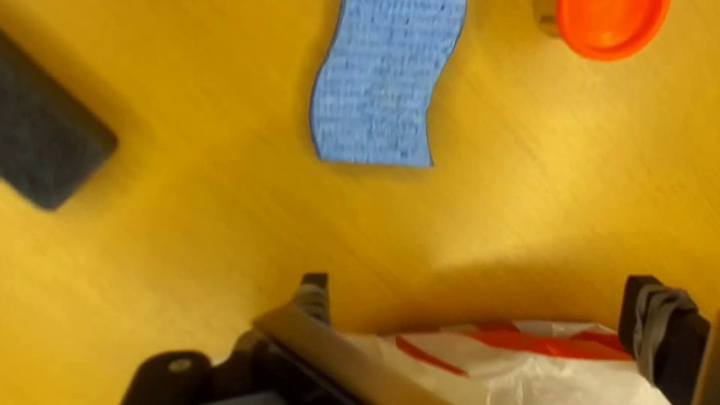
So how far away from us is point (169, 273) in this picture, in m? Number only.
0.341
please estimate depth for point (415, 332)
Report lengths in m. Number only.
0.362
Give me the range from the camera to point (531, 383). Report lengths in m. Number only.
0.293
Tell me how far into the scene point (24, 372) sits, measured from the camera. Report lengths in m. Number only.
0.361
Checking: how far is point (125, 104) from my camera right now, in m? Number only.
0.304
